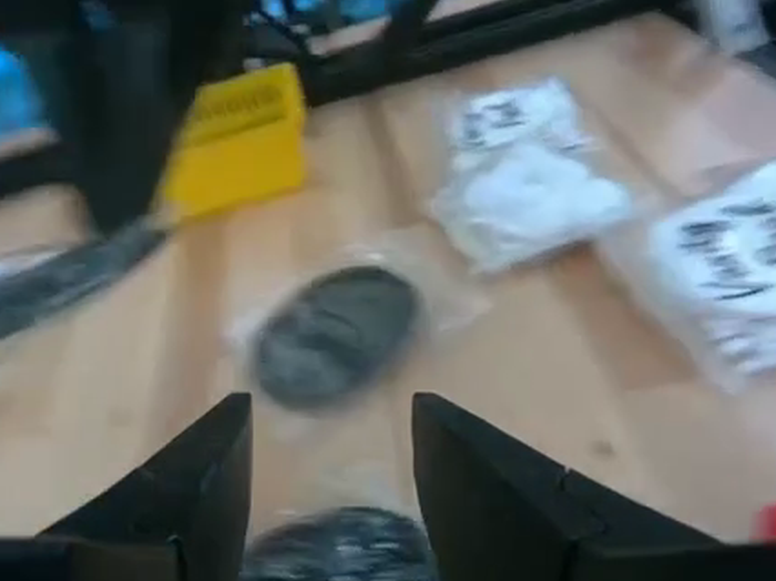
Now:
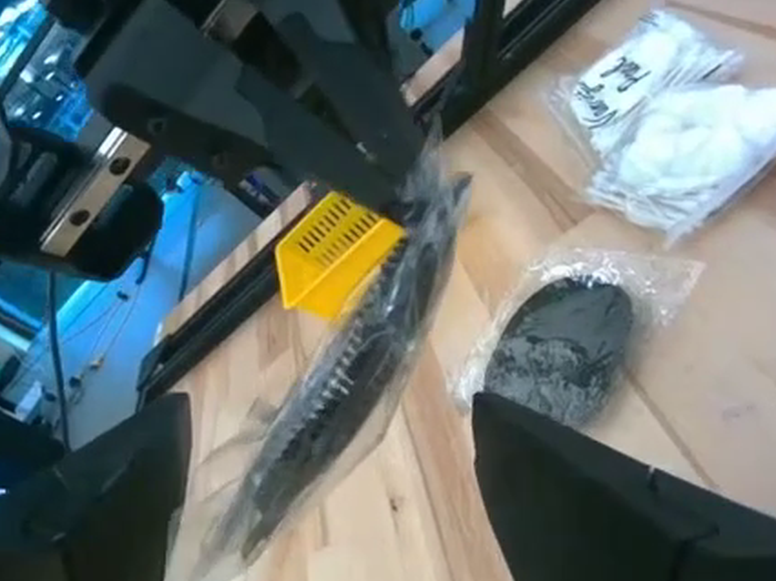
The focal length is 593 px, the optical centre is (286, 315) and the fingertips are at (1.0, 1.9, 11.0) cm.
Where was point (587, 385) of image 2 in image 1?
[349, 370]
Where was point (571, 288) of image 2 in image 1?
[375, 277]
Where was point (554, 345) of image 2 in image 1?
[335, 322]
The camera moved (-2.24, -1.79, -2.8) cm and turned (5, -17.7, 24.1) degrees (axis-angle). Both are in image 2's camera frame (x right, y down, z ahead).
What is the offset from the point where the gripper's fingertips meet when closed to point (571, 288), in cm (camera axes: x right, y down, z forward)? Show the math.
In image 1: (375, 277)
Lens distortion: small
Without the rotation = (375, 277) rotated by (-5, 17.7, -24.1) degrees = (556, 250)
Shift in y = 250 − 288 = -38 px
Pixels from centre = 250 − 315 = -65 px
Depth = (focal length × move down − pixels from centre × move ahead) ÷ shift = (593 × (-1.79) − (-65) × (-2.8)) ÷ (-38) = (-1061.47 − 182) ÷ (-38) = -1243.47 ÷ (-38) = 32.7 cm
Right of the camera = (x − centre x) × depth ÷ focal length = (571 − 286) × 32.7 ÷ 593 = 15.7 cm
Down from the camera = (y − centre y) × depth ÷ focal length = (288 − 315) × 32.7 ÷ 593 = -1.5 cm
From the fingertips = (right, down, depth) − fingertips = (15.7, -1.5, 32.7) − (1.0, 1.9, 11.0) = (14.7, -3.4, 21.7) cm
If I closed now, would that point be between the fingertips? no
